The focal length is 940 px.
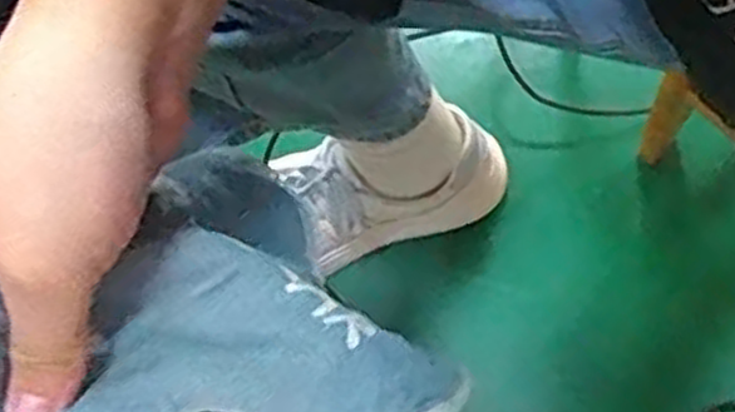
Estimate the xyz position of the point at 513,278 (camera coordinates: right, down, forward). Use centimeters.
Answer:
(13.0, 6.5, 83.3)

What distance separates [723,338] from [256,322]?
604 millimetres

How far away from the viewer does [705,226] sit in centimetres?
81.5

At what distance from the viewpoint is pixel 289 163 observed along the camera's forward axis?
762 millimetres

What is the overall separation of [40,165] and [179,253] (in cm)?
5.5

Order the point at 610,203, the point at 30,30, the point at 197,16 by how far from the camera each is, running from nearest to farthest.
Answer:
the point at 30,30, the point at 197,16, the point at 610,203

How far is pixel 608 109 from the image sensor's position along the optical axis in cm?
84.1

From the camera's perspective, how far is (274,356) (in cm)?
28.4

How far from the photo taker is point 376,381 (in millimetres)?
287

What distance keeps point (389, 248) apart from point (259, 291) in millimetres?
541

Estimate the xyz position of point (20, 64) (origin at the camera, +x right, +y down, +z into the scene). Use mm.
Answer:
(-88, -36, 255)

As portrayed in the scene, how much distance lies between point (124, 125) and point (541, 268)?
2.035 feet

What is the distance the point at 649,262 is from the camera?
82.0 cm

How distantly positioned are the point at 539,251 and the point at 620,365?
12.4cm

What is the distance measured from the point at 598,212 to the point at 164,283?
61.1 centimetres

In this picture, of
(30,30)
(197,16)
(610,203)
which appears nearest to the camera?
(30,30)

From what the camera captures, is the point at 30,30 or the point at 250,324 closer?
the point at 30,30

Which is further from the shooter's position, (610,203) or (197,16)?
(610,203)

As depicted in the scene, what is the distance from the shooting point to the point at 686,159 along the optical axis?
82.8cm

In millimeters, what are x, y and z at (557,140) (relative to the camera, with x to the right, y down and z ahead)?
(172, -59, 846)

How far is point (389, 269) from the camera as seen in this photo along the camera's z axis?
829 millimetres

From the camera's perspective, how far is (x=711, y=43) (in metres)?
0.369

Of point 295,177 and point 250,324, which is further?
point 295,177
